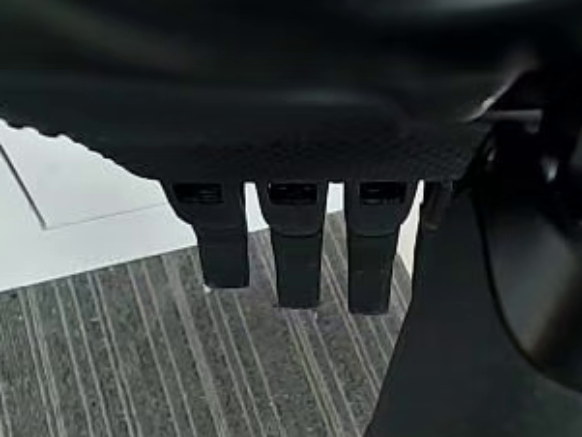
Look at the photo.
Q: Depth to pixel <22, 424>, please. Measure in cm. Return JSON.
A: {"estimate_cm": 56.7}
Q: Determine whether pixel <74, 296> is positioned at a distance of less than 160 cm from the camera. Return JSON.
A: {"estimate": true}
Q: What's the range from the camera to pixel <147, 412>? Measure in cm. Return JSON.
A: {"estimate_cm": 58.2}
Q: depth of pixel <165, 399>
Measure in cm. Return JSON.
A: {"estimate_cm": 58.9}
Q: What depth would a depth sensor at the camera report for pixel <122, 115>? Measure in cm. Return JSON.
A: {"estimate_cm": 6.5}
Q: Please report the distance between the lens and pixel <142, 428>. Measure in cm. Return JSON.
A: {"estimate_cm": 57.4}
